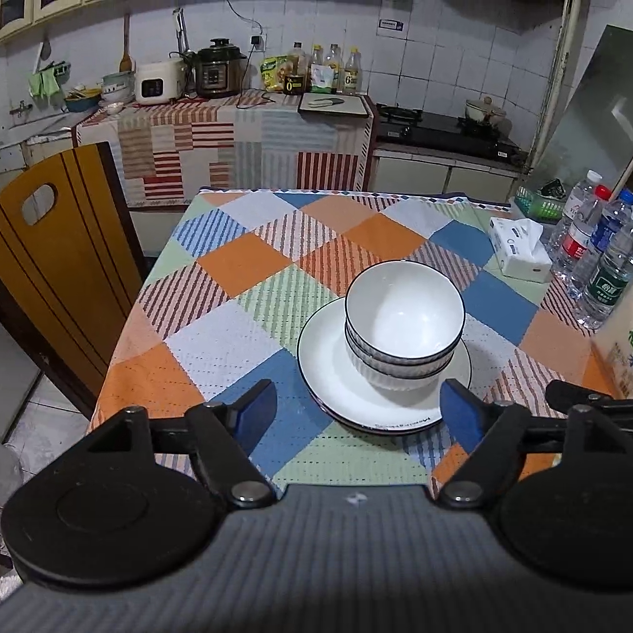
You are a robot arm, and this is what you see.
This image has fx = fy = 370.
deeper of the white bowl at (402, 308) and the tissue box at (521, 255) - The tissue box.
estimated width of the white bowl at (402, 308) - 12 cm.
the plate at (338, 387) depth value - 39 cm.
